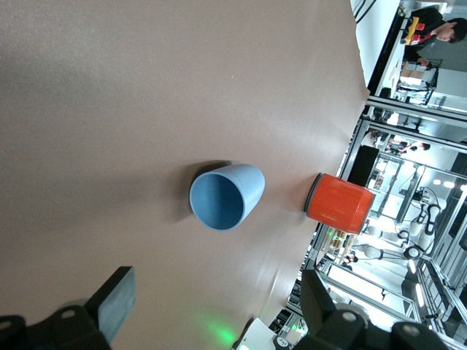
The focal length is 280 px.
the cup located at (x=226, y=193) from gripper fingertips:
248 millimeters
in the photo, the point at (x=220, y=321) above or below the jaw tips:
below
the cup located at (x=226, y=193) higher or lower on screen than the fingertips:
higher
